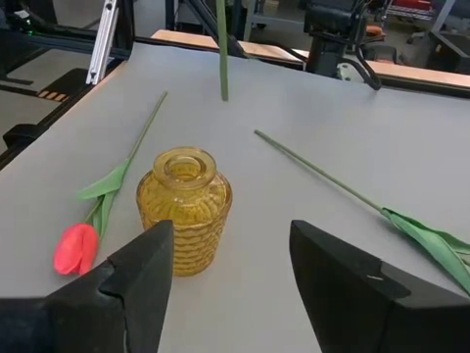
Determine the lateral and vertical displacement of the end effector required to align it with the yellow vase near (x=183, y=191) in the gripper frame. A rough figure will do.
Go 0.02 meters to the left and 0.03 meters down.
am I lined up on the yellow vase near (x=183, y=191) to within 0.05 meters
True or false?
True
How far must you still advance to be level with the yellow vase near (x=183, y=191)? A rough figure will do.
The yellow vase near (x=183, y=191): 0.10 meters.
